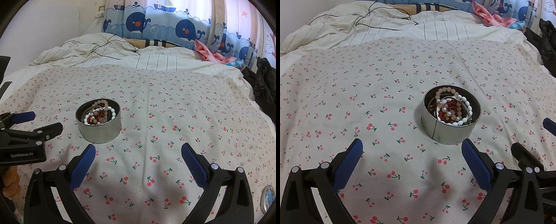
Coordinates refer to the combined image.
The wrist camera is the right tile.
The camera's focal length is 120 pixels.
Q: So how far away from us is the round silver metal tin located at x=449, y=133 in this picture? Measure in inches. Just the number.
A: 6.9
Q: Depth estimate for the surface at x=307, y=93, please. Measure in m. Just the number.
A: 0.233
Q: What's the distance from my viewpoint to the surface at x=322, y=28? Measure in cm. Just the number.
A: 36.9
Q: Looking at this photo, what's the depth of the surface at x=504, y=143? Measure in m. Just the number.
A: 0.181
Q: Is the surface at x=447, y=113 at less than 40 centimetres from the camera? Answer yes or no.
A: Yes
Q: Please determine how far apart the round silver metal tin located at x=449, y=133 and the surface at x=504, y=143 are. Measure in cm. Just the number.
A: 11.9
